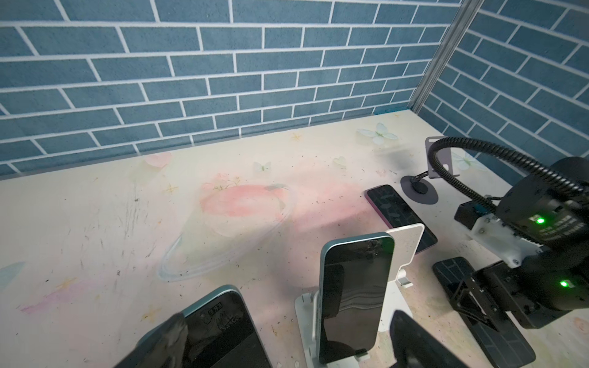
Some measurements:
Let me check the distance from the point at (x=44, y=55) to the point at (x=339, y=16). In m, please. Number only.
0.540
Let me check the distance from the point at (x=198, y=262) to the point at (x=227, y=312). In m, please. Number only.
0.214
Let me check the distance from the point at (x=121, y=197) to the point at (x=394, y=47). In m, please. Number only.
0.740
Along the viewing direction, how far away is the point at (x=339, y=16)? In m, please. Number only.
0.453
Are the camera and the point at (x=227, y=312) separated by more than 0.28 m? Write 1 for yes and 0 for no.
0
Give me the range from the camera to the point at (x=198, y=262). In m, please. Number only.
0.336
